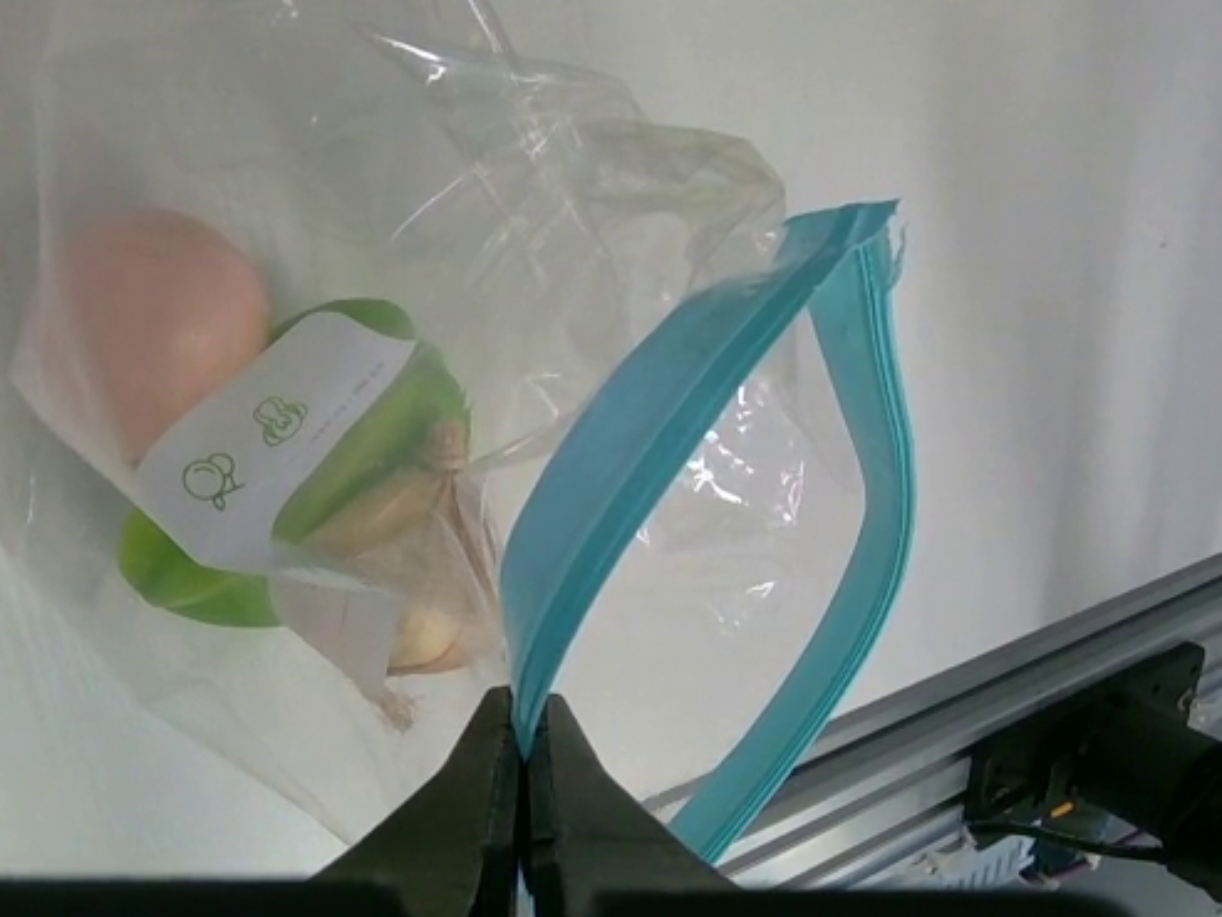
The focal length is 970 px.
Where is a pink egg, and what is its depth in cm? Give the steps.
Position in the image: (169, 306)
Edge pixels: (71, 377), (230, 243)
Size in the image = √((230 - 71)² + (377 - 243)²) = 208 px
Physical size ≈ 5.1 cm
Distance = focal length · physical size / size in the image = 970 · 5.1 / 208 = 23.8 cm
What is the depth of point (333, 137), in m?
0.250
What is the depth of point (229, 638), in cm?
28.3
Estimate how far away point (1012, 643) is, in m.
0.491
